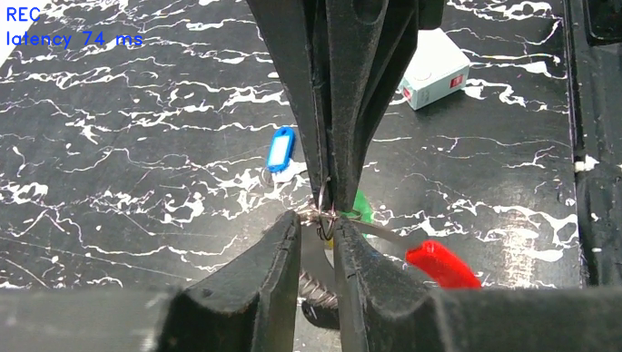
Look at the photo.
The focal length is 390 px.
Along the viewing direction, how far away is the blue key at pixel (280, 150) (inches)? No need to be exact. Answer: Approx. 15 inches
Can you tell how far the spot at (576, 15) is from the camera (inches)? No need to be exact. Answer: Approx. 15 inches
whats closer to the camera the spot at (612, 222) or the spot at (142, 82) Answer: The spot at (612, 222)
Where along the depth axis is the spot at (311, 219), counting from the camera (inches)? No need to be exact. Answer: Approx. 6 inches
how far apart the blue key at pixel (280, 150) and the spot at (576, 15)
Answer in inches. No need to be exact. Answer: Approx. 12 inches
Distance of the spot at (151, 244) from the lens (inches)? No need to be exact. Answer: Approx. 14 inches
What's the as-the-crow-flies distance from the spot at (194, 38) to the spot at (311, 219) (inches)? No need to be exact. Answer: Approx. 16 inches
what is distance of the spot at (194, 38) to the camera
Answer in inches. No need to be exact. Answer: Approx. 19 inches
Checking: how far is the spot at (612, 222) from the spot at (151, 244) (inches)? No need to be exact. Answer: Approx. 15 inches
